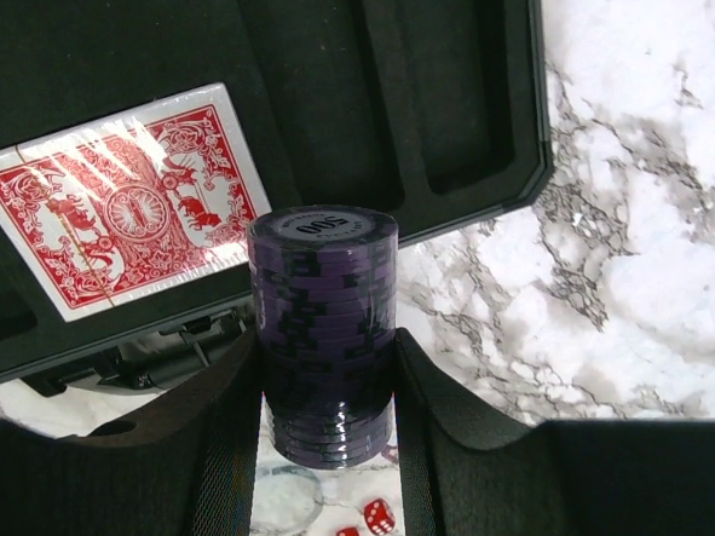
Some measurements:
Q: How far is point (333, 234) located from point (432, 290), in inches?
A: Around 6.9in.
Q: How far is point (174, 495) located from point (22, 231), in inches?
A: Around 5.7in.
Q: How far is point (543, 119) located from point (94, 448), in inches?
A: Around 7.9in.
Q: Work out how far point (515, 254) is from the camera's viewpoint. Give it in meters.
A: Around 0.286m.
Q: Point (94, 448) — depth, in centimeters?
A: Around 4.3cm.
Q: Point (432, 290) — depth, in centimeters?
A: Around 28.4cm.
